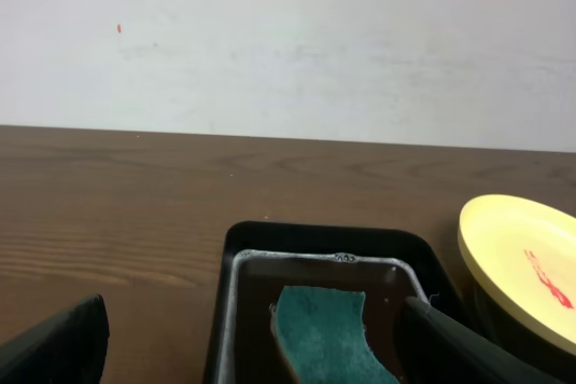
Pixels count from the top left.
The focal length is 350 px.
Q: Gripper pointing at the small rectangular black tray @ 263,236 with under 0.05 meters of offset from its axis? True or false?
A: false
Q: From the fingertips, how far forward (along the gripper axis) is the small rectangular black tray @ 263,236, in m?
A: 0.213 meters
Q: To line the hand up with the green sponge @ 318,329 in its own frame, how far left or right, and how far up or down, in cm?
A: right 4.8 centimeters, then down 12.8 centimeters
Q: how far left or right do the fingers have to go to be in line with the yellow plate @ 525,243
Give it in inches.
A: right 10.8 inches
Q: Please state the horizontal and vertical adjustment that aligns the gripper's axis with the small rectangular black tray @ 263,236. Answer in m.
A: right 0.011 meters, then down 0.116 meters
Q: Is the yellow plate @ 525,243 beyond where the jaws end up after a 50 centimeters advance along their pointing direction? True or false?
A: false
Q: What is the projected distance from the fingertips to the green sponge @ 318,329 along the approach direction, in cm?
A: 11.1 centimeters
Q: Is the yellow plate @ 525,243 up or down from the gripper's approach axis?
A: down
